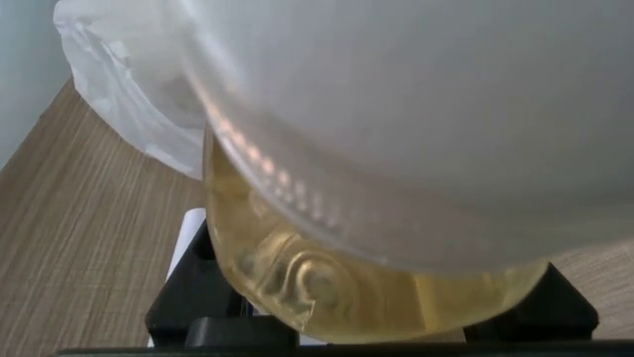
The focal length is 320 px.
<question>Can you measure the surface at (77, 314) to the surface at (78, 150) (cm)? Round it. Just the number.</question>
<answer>11</answer>
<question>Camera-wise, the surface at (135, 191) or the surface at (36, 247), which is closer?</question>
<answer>surface at (36, 247)</answer>
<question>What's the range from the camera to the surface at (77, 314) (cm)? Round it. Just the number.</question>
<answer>16</answer>
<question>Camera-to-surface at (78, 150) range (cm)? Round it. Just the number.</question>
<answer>22</answer>
